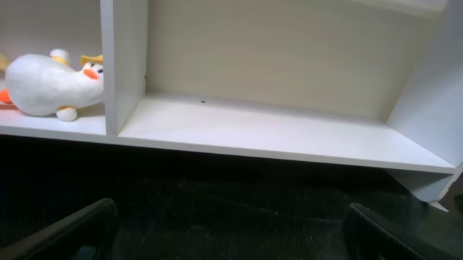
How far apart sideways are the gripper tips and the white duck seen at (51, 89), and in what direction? Left 22.7 centimetres
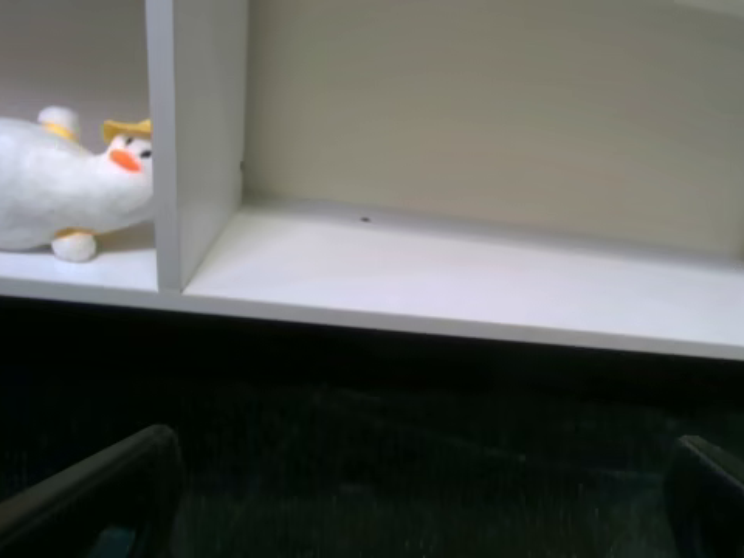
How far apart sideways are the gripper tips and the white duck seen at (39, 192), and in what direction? Left 22.7 centimetres
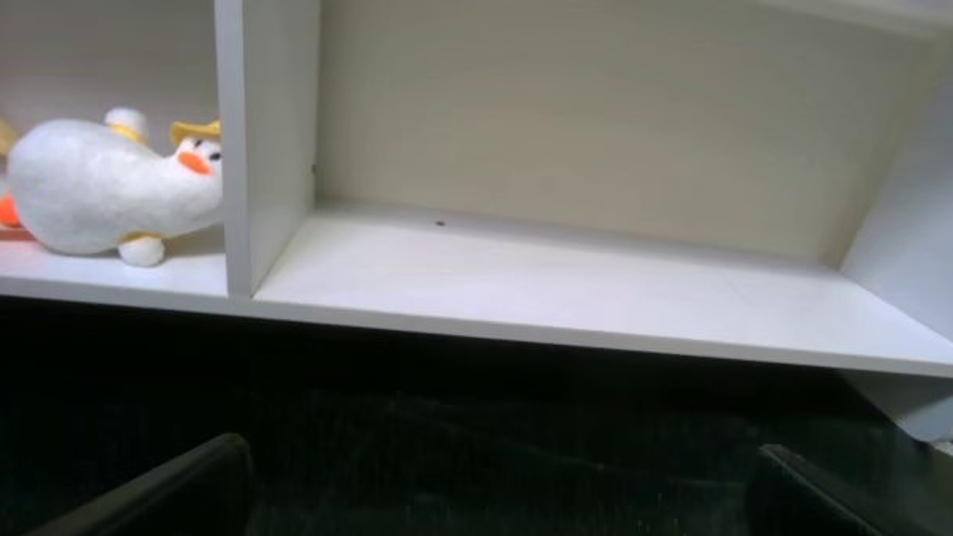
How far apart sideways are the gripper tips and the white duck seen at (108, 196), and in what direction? Left 22.7 centimetres
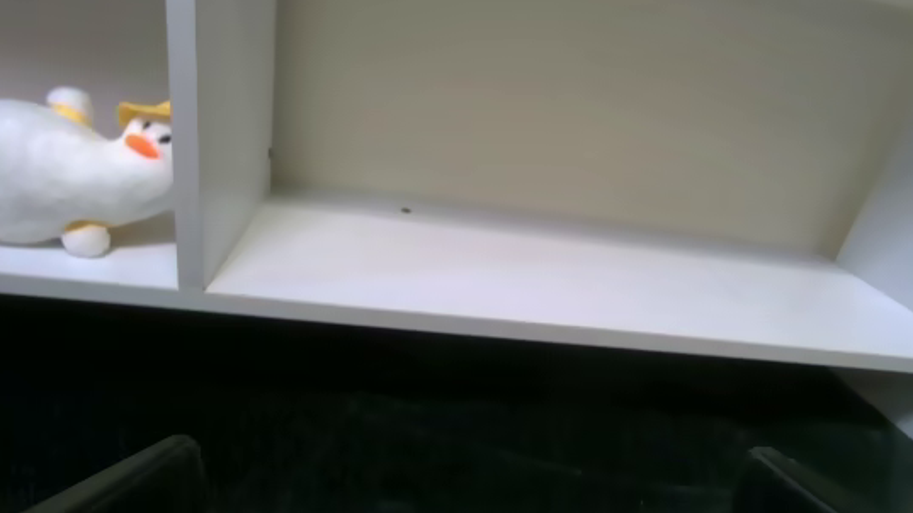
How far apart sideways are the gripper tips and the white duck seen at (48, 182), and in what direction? Left 22.7 centimetres
